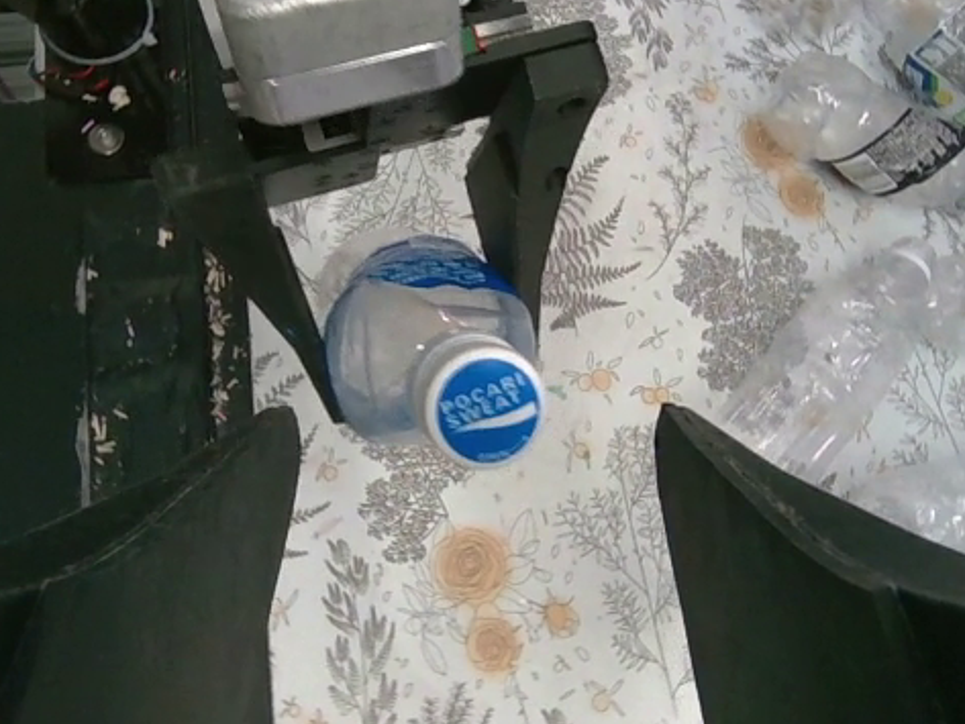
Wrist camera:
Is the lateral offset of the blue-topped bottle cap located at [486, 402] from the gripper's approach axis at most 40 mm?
yes
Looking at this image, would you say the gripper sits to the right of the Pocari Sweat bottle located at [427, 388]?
yes
